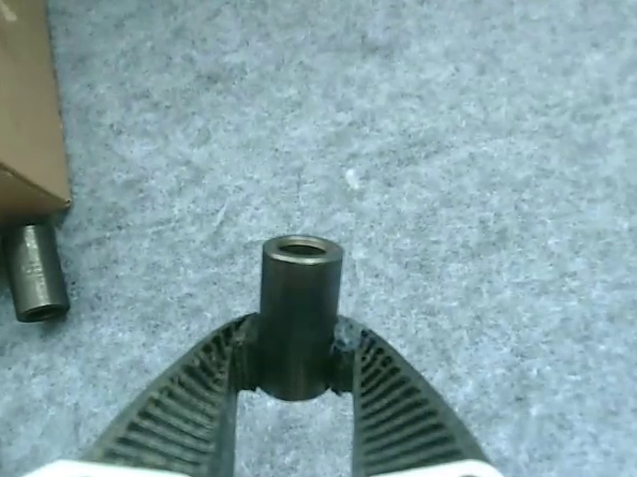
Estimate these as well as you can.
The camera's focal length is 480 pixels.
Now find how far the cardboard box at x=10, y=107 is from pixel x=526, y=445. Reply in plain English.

Best guess: 0.216 meters.

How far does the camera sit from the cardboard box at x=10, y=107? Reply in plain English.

0.178 meters, roughly.

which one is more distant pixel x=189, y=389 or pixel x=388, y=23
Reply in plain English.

Pixel x=388, y=23 lies farther out.

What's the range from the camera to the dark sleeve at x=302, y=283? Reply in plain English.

Roughly 0.102 meters from the viewpoint.

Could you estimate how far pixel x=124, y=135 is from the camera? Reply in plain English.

About 0.214 meters from the camera.

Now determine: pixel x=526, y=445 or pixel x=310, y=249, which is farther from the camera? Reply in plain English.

Probably pixel x=526, y=445.

